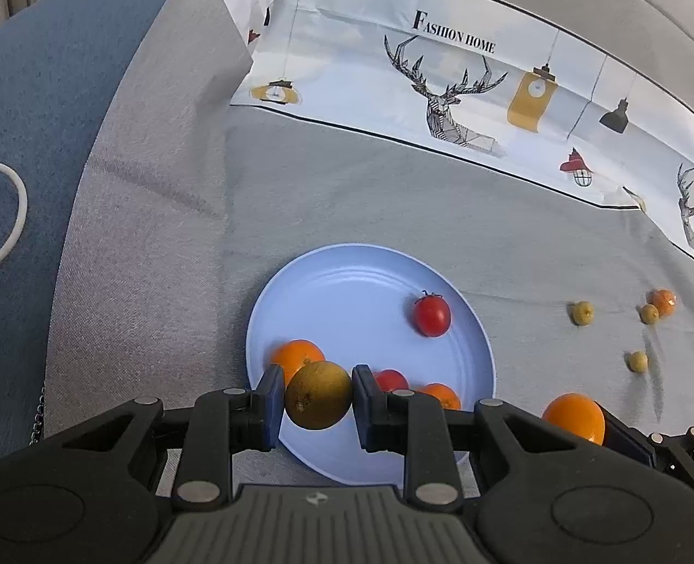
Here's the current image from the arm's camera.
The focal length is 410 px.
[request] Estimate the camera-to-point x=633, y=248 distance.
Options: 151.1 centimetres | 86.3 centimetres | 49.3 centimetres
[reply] 49.3 centimetres
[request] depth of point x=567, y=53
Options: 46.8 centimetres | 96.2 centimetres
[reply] 46.8 centimetres
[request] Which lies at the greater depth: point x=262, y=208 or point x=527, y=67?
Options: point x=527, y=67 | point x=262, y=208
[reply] point x=527, y=67
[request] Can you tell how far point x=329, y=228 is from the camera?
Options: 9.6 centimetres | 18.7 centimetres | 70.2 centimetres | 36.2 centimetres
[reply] 36.2 centimetres
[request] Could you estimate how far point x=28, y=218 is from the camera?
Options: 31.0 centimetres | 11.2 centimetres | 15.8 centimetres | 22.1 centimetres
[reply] 15.8 centimetres
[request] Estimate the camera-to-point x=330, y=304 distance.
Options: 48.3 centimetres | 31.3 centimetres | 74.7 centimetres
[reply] 31.3 centimetres
